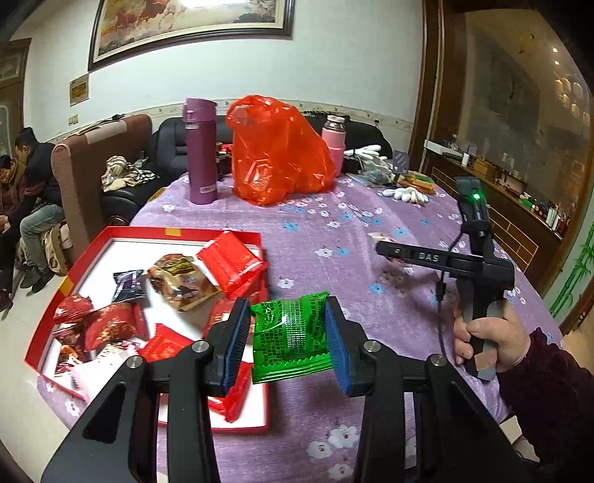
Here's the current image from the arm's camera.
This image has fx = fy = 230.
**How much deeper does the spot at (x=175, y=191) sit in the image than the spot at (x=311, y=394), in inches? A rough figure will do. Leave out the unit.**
13

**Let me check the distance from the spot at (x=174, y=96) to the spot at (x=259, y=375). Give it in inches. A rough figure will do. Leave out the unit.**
82

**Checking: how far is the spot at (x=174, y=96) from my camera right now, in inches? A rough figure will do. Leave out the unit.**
57

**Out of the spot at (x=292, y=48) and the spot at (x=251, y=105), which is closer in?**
spot at (x=251, y=105)

